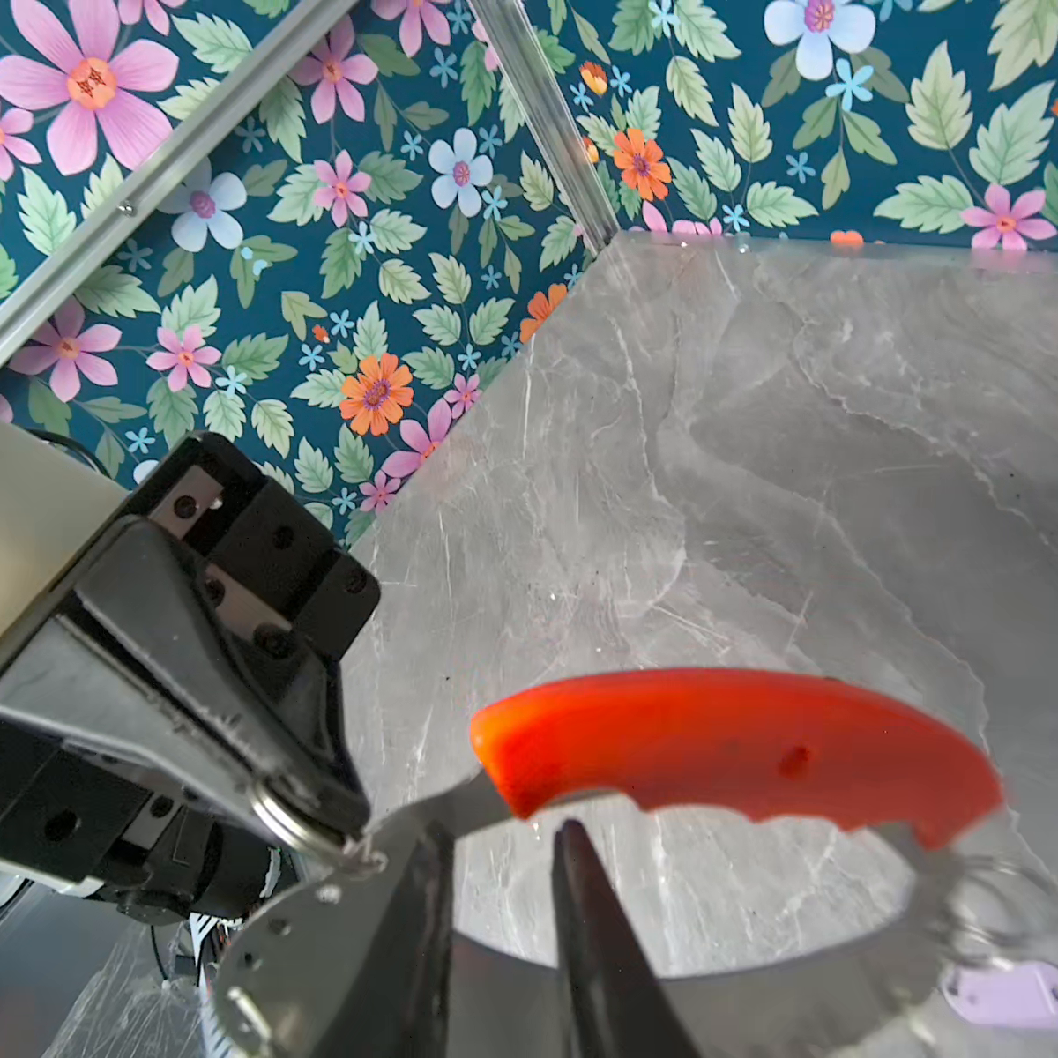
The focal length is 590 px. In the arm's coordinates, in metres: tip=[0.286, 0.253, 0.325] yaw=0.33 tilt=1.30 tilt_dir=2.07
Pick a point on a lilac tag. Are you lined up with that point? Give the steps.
Lilac tag: at (1017, 997)
Where the gripper would land if it went straight down: (490, 847)
Gap right in the picture ≈ 0.077 m
Gap up in the picture ≈ 0.008 m (measured parallel to the ground, though from here the point appears below the landing spot)
Picture right, in the arm's axes = (cos(yaw), sin(yaw)) = (cos(0.33), sin(0.33)) = (0.946, 0.324)
Picture up, in the arm's axes = (-sin(yaw), cos(yaw)) = (-0.324, 0.946)
Move = gap right × picture right + gap up × picture up = 0.077 × (0.946, 0.324) + 0.008 × (-0.324, 0.946) = (0.070, 0.033) m
Target = tip + move = (0.286, 0.253) + (0.070, 0.033) = (0.356, 0.286) m
Length of the move = √(0.070² + 0.033²) = 0.077 m
Lined up (within 0.02 m)? 0.077 ≥ 0.02, so no
